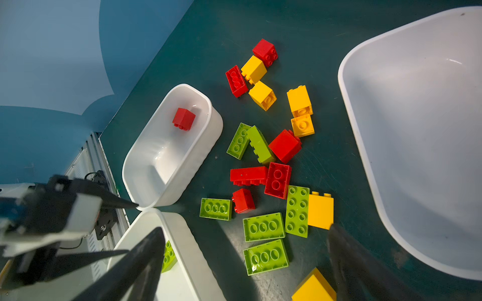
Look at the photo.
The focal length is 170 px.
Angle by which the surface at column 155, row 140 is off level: 81 degrees
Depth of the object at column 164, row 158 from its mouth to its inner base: 6 cm
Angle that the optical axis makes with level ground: 58 degrees
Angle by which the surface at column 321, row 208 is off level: 3 degrees
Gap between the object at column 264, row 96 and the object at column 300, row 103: 3 cm
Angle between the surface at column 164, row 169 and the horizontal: 3 degrees
